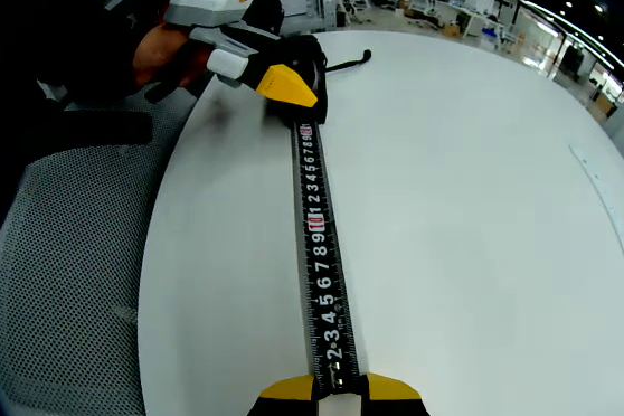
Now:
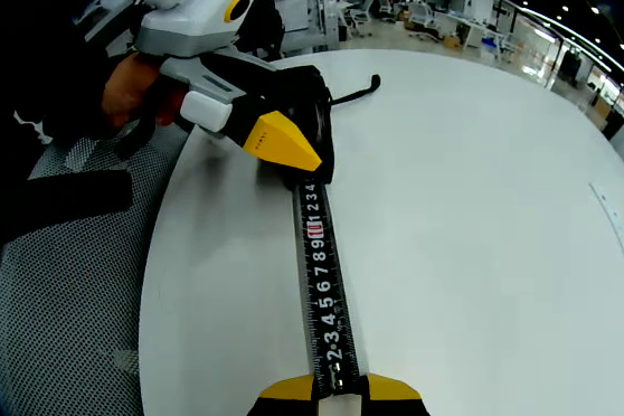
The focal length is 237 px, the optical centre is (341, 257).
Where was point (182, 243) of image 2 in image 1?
[192, 176]
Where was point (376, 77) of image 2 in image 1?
[368, 51]
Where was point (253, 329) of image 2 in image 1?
[251, 232]
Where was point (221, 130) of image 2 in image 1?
[239, 78]
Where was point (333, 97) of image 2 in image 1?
[328, 64]
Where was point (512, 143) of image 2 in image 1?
[490, 104]
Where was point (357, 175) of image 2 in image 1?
[346, 119]
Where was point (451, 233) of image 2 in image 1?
[427, 160]
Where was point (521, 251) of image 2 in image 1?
[494, 181]
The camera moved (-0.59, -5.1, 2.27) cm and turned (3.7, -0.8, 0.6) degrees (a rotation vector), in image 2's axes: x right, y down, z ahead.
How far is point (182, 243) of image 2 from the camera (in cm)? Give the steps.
Same point in image 1: (192, 176)
Lens distortion: too large to triangulate
Depth by eye ≈ 16.4 cm
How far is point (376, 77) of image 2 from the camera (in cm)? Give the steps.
Same point in image 1: (368, 51)
Lens distortion: too large to triangulate
Depth by eye ≈ 27.0 cm
